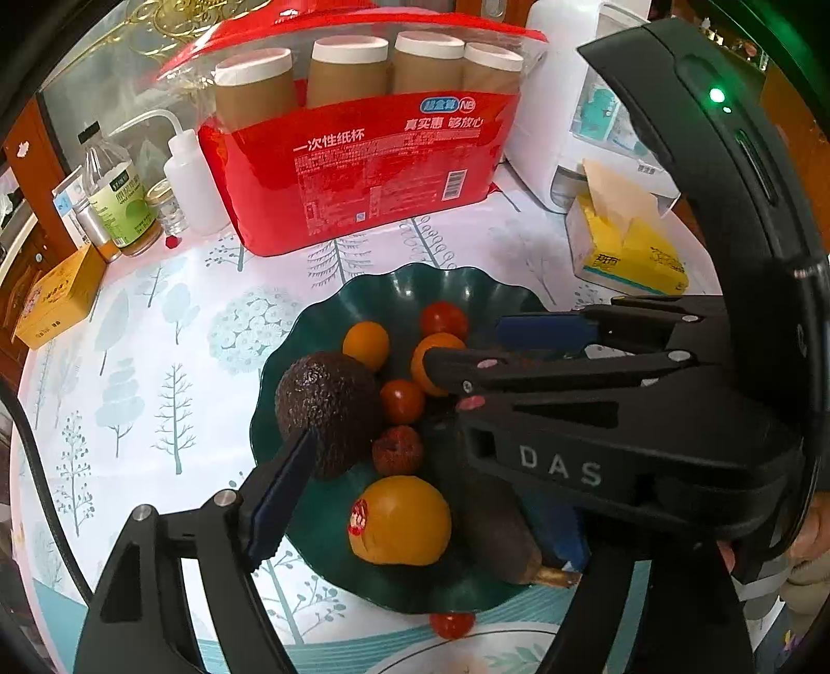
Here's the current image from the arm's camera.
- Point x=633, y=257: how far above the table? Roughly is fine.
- approx. 5cm
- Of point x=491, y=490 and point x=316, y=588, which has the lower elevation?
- point x=316, y=588
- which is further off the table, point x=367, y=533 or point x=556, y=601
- point x=367, y=533
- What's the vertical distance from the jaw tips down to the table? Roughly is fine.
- approx. 8cm
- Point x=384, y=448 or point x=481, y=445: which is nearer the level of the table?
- point x=384, y=448
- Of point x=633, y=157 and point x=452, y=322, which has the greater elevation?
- point x=633, y=157
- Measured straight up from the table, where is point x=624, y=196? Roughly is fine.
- approx. 8cm
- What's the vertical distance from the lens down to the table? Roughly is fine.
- approx. 21cm
